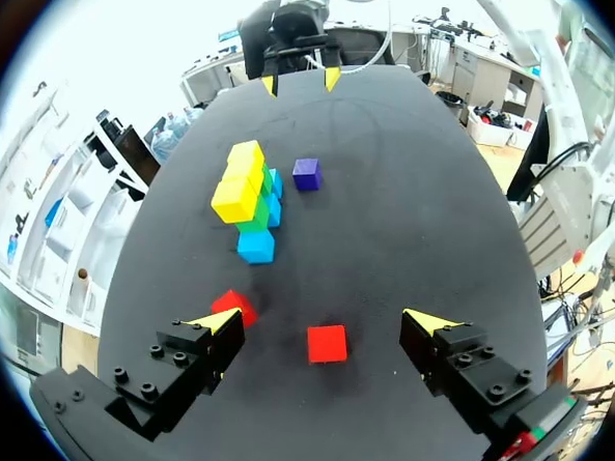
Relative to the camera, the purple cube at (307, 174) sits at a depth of 26.8 cm.
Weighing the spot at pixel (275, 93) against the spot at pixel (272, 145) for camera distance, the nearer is the spot at pixel (275, 93).
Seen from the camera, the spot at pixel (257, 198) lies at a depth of 21.8 cm.
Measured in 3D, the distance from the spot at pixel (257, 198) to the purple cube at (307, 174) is 8.0 cm.
